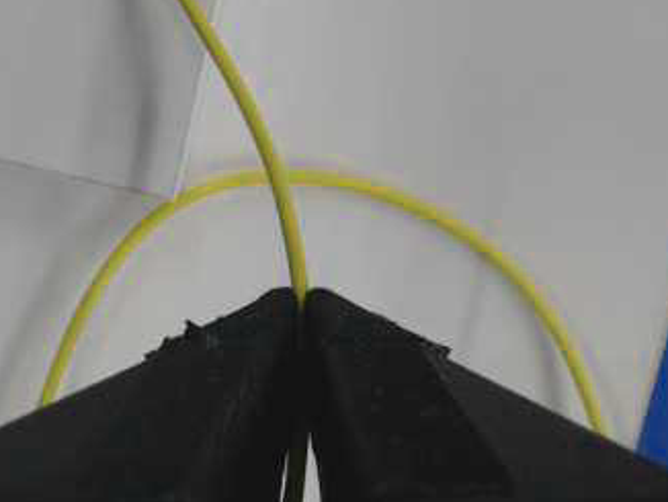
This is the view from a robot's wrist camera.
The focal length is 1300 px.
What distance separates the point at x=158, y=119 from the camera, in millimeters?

194 mm

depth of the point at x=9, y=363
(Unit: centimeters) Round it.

22 cm

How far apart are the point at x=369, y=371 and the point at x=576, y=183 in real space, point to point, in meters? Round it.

0.11 m

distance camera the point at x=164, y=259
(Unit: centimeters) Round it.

22 cm

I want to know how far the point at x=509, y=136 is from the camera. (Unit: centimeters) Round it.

22 cm

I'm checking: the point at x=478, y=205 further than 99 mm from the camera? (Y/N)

Y

